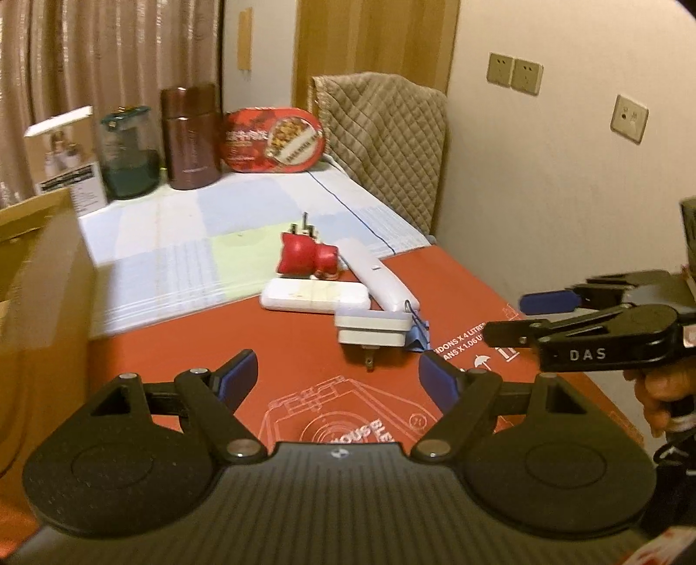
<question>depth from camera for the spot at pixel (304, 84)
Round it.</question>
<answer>Looks like 26 inches.</answer>
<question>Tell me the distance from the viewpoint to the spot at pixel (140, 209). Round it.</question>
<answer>About 19 inches.</answer>
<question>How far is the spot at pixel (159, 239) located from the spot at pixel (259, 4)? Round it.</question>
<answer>Around 31 inches, point to point.</answer>
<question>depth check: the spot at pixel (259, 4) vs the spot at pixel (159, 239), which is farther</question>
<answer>That would be the spot at pixel (259, 4).</answer>
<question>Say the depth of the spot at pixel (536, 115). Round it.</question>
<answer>The depth is 26 inches.</answer>
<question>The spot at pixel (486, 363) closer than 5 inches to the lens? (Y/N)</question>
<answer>N.</answer>
